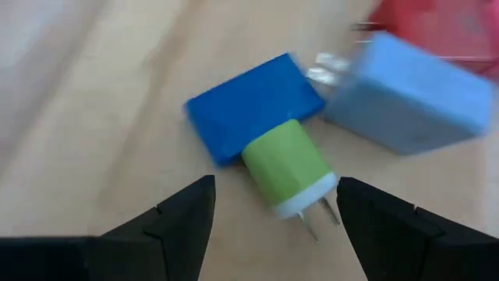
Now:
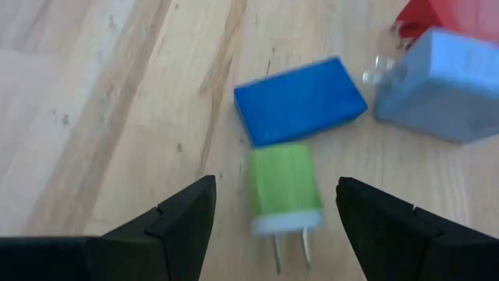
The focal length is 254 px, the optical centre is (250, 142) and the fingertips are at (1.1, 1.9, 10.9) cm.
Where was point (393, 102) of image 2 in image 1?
[337, 104]
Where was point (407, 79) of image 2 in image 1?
[349, 81]
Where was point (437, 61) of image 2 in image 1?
[375, 66]
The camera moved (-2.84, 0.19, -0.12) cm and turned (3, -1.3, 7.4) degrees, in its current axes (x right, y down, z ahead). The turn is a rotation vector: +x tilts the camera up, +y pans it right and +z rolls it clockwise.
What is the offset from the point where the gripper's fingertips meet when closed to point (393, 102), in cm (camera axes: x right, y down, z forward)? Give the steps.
Same point in image 1: (337, 104)
Lens distortion: small
Corrected for the turn = (337, 104) rotated by (-3, 1.3, -7.4) degrees = (338, 106)
Parallax in x = 338 - 393 = -55 px
Pixels from centre = 338 - 250 = 88 px
Depth = (focal length * move right - pixels from centre * move ahead) / parallax = (254 * (-2.84) - 88 * (-0.12)) / (-55) = (-721.36 - (-10.56)) / (-55) = -710.8 / (-55) = 12.9 cm
Right of the camera = (x - centre x) * depth / focal length = (393 - 250) * 12.9 / 254 = 7.3 cm
Down from the camera = (y - centre y) * depth / focal length = (102 - 142) * 12.9 / 254 = -2.0 cm
From the fingertips = (right, down, depth) - fingertips = (7.3, -2.0, 12.9) - (1.1, 1.9, 10.9) = (6.2, -3.9, 2.0) cm
Is that point where the fingertips would close? no
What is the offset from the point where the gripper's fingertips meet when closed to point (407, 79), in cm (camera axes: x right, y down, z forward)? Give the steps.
Same point in image 1: (349, 81)
Lens distortion: small
Corrected for the turn = (349, 81) rotated by (-3, 1.3, -7.4) degrees = (347, 82)
Parallax in x = 347 - 407 = -60 px
Pixels from centre = 347 - 250 = 97 px
Depth = (focal length * move right - pixels from centre * move ahead) / parallax = (254 * (-2.84) - 97 * (-0.12)) / (-60) = (-721.36 - (-11.64)) / (-60) = -709.72 / (-60) = 11.8 cm
Right of the camera = (x - centre x) * depth / focal length = (407 - 250) * 11.8 / 254 = 7.3 cm
Down from the camera = (y - centre y) * depth / focal length = (79 - 142) * 11.8 / 254 = -2.9 cm
From the fingertips = (right, down, depth) - fingertips = (7.3, -2.9, 11.8) - (1.1, 1.9, 10.9) = (6.2, -4.8, 0.9) cm
Is that point where the fingertips would close? no
